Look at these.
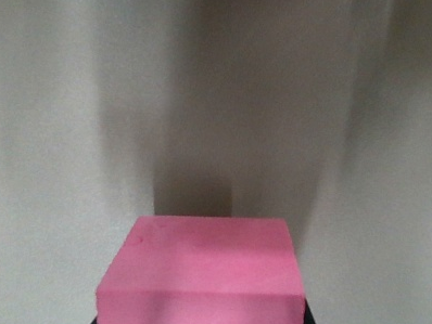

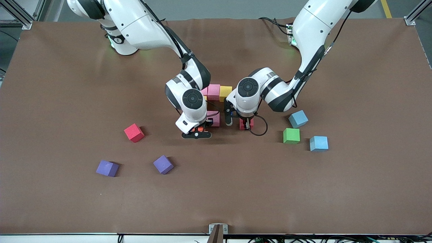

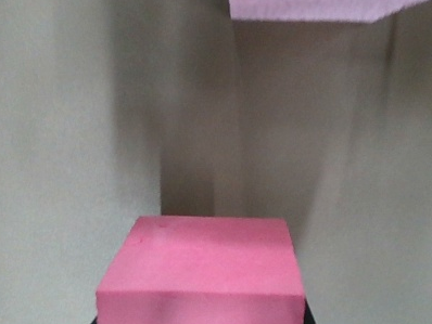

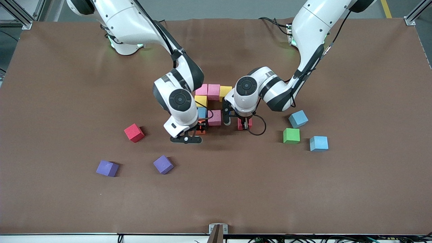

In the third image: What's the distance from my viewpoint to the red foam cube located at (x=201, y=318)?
11.6 centimeters
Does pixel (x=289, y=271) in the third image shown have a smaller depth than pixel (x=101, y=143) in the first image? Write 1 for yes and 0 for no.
1
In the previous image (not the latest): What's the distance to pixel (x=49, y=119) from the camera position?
19.2 centimeters
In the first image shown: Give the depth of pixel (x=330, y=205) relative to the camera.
18.6 centimeters
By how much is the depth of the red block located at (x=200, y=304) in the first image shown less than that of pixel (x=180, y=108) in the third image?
7.2 centimeters
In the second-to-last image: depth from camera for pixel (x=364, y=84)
18.1 centimeters
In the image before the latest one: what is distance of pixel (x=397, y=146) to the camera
18.5 centimeters
